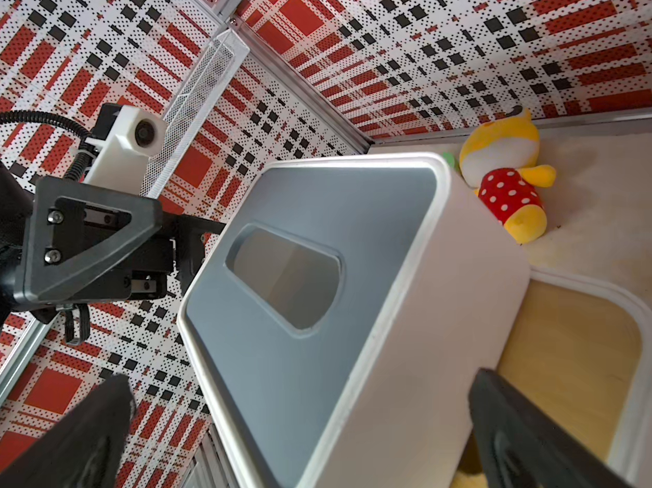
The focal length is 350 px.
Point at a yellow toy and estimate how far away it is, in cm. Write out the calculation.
Pixel: (499, 153)
Endpoints: (487, 122), (537, 238)
Size in the image = √((537 - 487)² + (238 - 122)²) = 126 px
Real size ≈ 16.6 cm
Depth = focal length · real size / size in the image = 350 · 16.6 / 126 = 46.1 cm
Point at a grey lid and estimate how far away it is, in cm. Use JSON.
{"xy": [347, 212], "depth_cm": 14.9}
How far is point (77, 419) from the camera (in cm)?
7.7
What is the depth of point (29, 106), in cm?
60.9
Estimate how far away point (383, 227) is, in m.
0.126
